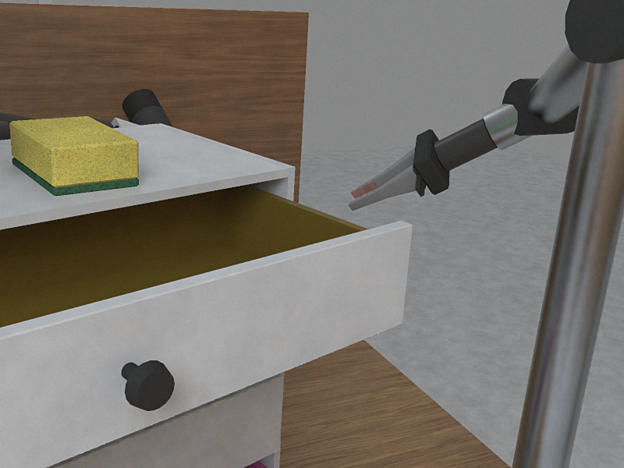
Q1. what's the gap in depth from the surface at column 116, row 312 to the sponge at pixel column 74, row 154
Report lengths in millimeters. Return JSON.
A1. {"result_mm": 145}

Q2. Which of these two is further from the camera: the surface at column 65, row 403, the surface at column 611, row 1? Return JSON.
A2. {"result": "surface at column 611, row 1"}

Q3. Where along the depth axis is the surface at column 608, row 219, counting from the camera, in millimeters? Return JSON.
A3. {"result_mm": 675}

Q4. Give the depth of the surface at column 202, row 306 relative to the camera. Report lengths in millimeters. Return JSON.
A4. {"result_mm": 467}

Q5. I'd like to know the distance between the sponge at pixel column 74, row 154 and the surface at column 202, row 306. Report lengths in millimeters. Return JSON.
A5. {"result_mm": 181}

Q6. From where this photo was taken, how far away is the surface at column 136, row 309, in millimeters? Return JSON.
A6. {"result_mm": 434}

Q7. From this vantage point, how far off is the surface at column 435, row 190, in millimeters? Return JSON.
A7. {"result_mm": 1030}

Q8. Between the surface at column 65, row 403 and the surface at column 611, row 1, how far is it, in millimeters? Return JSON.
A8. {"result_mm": 495}

